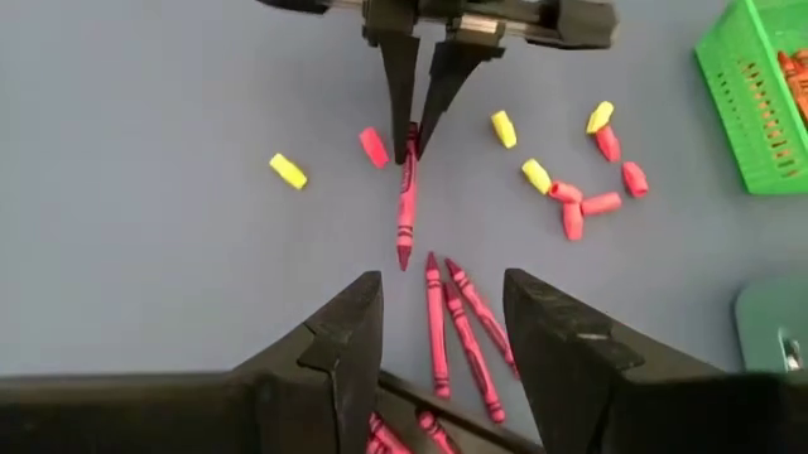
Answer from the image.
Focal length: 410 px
**Compared with the slim pink-red wax crayon seen at [481, 373], does the pink crayon seen at [433, 271] have more room between it and the photo's top edge?**
No

**If the image is covered over from the top downward, is the pink crayon seen at [433, 271] hidden before the slim pink-red wax crayon seen at [481, 373]?**
Yes

**If the photo were mistakenly rotated 180 degrees and then flipped left-to-right, which side of centre would the green basket seen at [764, 150] be on, left or right?**
Right

